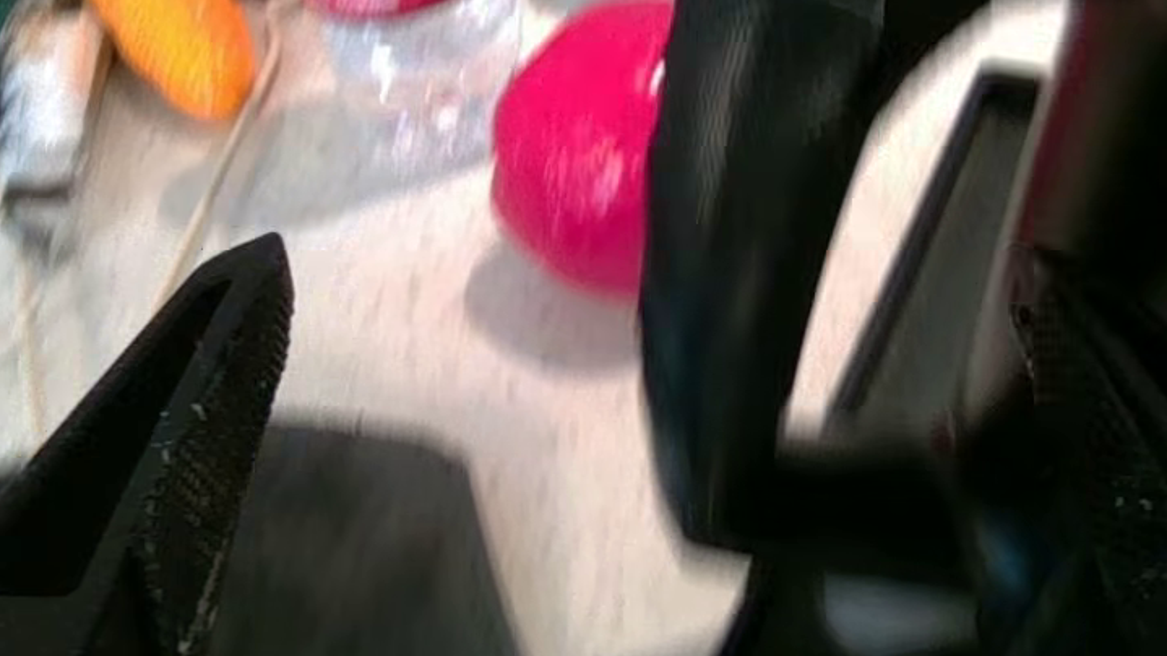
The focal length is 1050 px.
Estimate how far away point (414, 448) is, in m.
0.263
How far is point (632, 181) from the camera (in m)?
0.253
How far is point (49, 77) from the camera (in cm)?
36.9
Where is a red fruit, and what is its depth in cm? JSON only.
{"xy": [577, 109], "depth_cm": 25.5}
